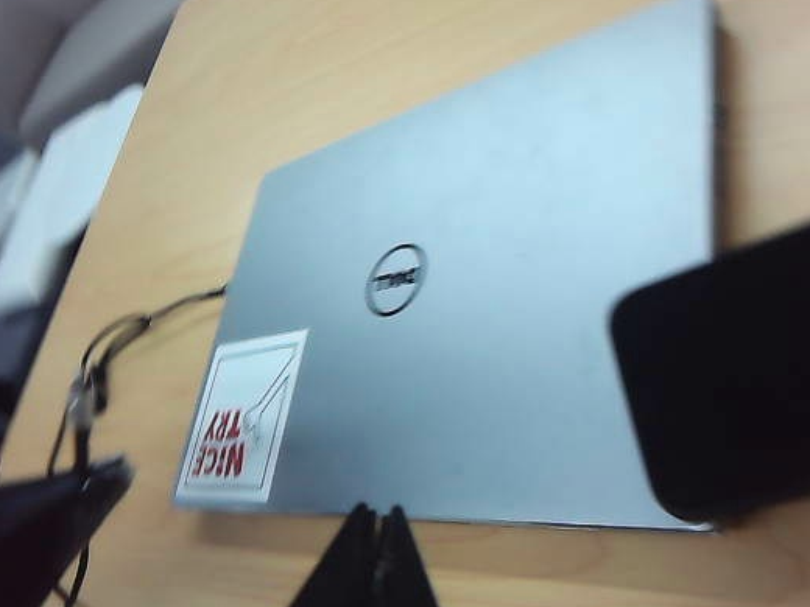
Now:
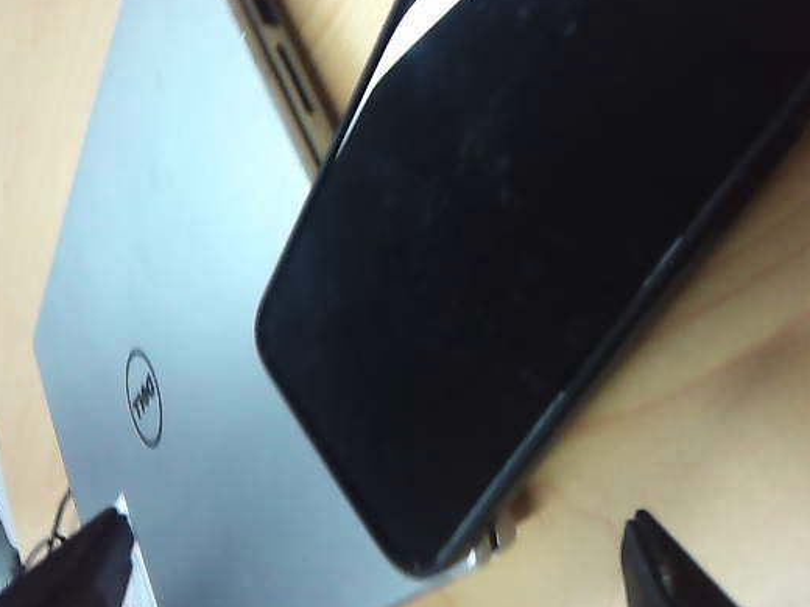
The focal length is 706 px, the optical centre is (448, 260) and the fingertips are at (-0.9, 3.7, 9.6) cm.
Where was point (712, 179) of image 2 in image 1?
out of view
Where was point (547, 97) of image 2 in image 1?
out of view
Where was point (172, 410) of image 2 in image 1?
[427, 302]
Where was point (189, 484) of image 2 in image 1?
[407, 359]
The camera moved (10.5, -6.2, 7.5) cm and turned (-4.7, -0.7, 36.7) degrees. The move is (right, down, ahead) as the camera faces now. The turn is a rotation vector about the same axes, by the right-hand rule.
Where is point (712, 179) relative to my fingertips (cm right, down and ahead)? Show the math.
Same point in image 1: out of view, so can't triangulate
Depth ≈ 11.2 cm
Right of the camera = (x - centre x) * depth / focal length = (712 - 448) * 11.2 / 706 = 4.2 cm
Down from the camera = (y - centre y) * depth / focal length = (179 - 260) * 11.2 / 706 = -1.3 cm
From the fingertips = (right, down, depth) - fingertips = (4.2, -1.3, 11.2) - (-0.9, 3.7, 9.6) = (5.1, -5.0, 1.6) cm
Between the fingers? no
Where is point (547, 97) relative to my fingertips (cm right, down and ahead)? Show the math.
Same point in image 1: out of view, so can't triangulate
Depth ≈ 13.0 cm
Right of the camera = (x - centre x) * depth / focal length = (547 - 448) * 13.0 / 706 = 1.8 cm
Down from the camera = (y - centre y) * depth / focal length = (97 - 260) * 13.0 / 706 = -3.0 cm
From the fingertips = (right, down, depth) - fingertips = (1.8, -3.0, 13.0) - (-0.9, 3.7, 9.6) = (2.7, -6.7, 3.4) cm
Between the fingers? no
